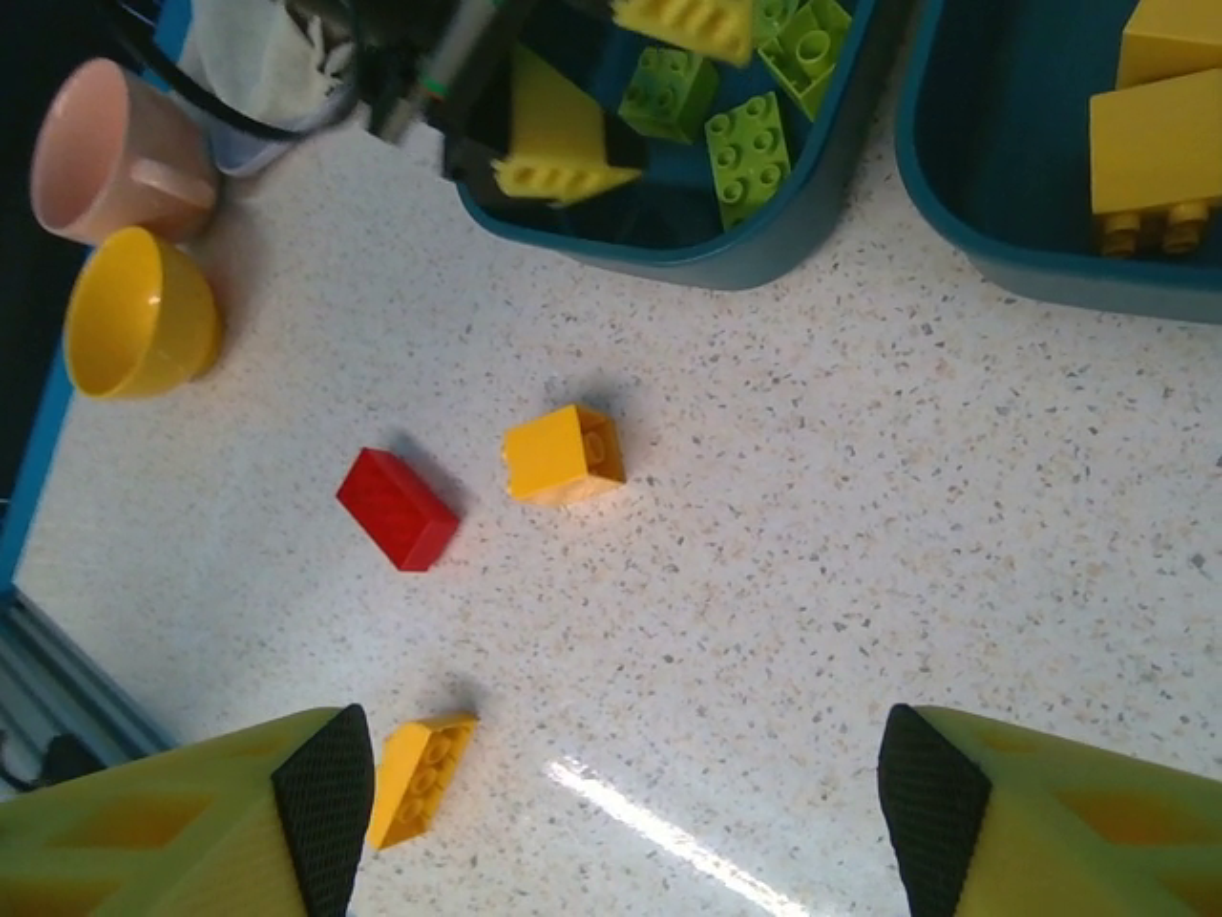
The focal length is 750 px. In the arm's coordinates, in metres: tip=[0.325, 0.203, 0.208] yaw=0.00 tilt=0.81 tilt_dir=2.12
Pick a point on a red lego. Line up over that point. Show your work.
Red lego: at (409, 524)
Spot straight below the gripper: (895, 661)
Offset right in the picture ~ -0.212 m
Offset up in the picture ~ 0.061 m
Picture right, in the arm's axes = (cos(yaw), sin(yaw)) = (cos(0.00), sin(0.00)) = (1.000, 0.000)
Picture up, in the arm's axes = (-sin(yaw), cos(yaw)) = (0.000, 1.000)
Move = offset right * picture right + offset up * picture up = -0.212 * (1.000, 0.000) + 0.061 * (0.000, 1.000) = (-0.212, 0.061) m
New position = tip + move = (0.325, 0.203) + (-0.212, 0.061) = (0.113, 0.264) m
Length of the move = sqrt((-0.212)**2 + 0.061**2) = 0.221 m
Lined up already (within 0.02 m)? 0.221 >= 0.02, so no
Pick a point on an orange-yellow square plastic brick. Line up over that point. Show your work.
Orange-yellow square plastic brick: at (422, 755)
Spot straight below the gripper: (895, 661)
Offset right in the picture ~ -0.196 m
Offset up in the picture ~ -0.042 m
Picture right, in the arm's axes = (cos(yaw), sin(yaw)) = (cos(0.00), sin(0.00)) = (1.000, 0.000)
Picture up, in the arm's axes = (-sin(yaw), cos(yaw)) = (0.000, 1.000)
Move = offset right * picture right + offset up * picture up = -0.196 * (1.000, 0.000) + (-0.042) * (0.000, 1.000) = (-0.196, -0.042) m
New position = tip + move = (0.325, 0.203) + (-0.196, -0.042) = (0.129, 0.161) m
Length of the move = sqrt((-0.196)**2 + (-0.042)**2) = 0.200 m
Lined up already (within 0.02 m)? 0.200 >= 0.02, so no
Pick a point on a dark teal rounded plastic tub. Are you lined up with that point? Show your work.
Dark teal rounded plastic tub: at (655, 228)
Spot straight below the gripper: (895, 661)
Offset right in the picture ~ -0.086 m
Offset up in the picture ~ 0.186 m
Picture right, in the arm's axes = (cos(yaw), sin(yaw)) = (cos(0.00), sin(0.00)) = (1.000, 0.000)
Picture up, in the arm's axes = (-sin(yaw), cos(yaw)) = (0.000, 1.000)
Move = offset right * picture right + offset up * picture up = -0.086 * (1.000, 0.000) + 0.186 * (0.000, 1.000) = (-0.086, 0.186) m
New position = tip + move = (0.325, 0.203) + (-0.086, 0.186) = (0.239, 0.389) m
Length of the move = sqrt((-0.086)**2 + 0.186**2) = 0.205 m
Lined up (within 0.02 m)? 0.205 >= 0.02, so no
